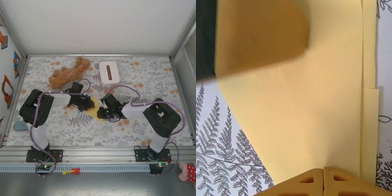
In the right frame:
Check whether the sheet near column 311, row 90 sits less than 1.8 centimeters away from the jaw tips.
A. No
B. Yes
A
